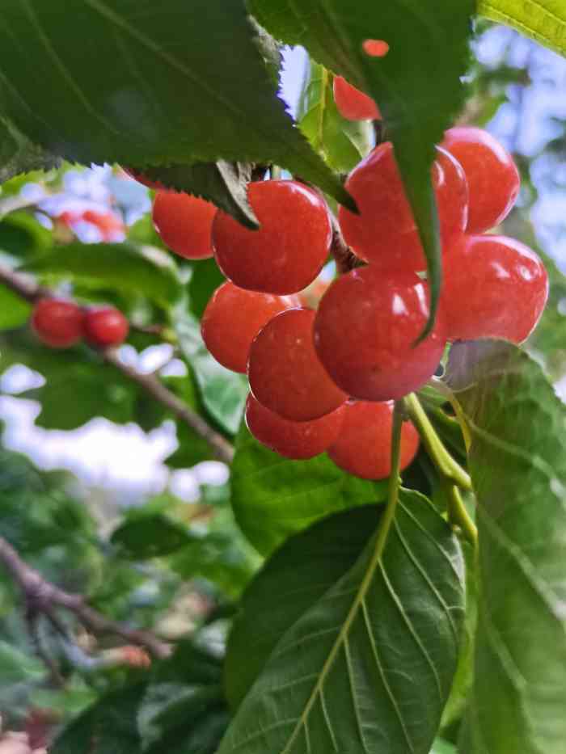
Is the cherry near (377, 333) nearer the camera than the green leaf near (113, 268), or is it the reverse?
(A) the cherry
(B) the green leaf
(A) the cherry
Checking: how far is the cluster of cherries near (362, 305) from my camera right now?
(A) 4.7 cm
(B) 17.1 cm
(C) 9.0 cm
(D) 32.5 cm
(B) 17.1 cm
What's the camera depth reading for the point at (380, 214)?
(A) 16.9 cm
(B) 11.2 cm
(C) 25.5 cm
(A) 16.9 cm
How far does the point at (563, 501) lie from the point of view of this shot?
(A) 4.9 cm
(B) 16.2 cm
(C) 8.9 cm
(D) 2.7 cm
(B) 16.2 cm
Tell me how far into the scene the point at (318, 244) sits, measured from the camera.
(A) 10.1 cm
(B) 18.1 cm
(B) 18.1 cm
